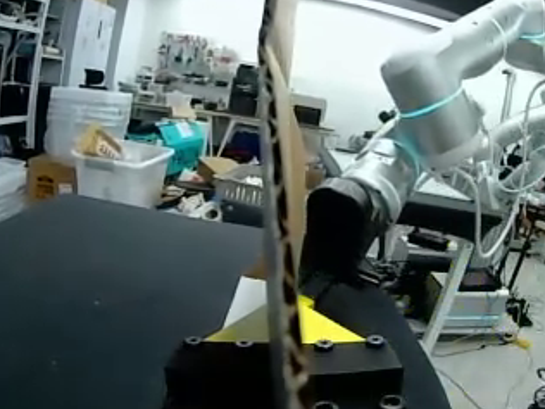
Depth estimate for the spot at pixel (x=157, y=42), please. 4741 millimetres, roughly.
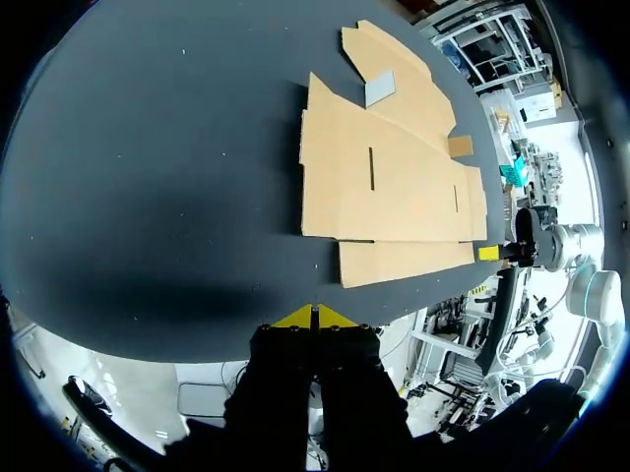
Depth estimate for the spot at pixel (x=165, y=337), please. 102 millimetres, roughly.
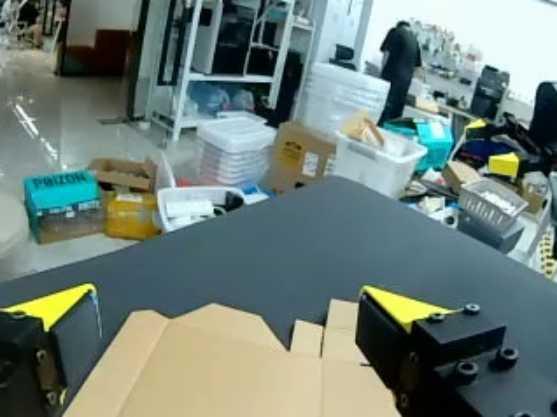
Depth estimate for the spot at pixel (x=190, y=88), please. 3102 millimetres, roughly.
